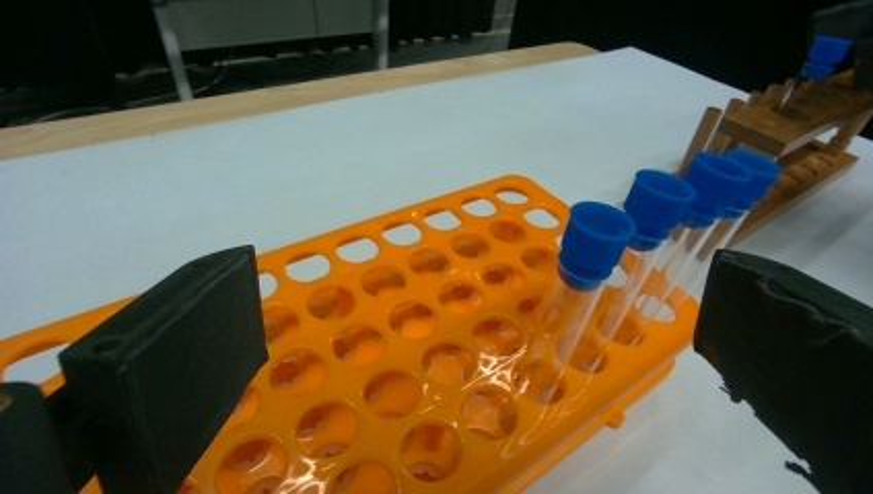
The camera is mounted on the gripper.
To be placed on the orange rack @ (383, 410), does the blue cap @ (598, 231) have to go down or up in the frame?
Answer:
down
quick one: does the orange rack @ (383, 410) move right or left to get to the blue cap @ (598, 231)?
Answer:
right
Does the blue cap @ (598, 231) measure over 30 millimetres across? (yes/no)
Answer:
no
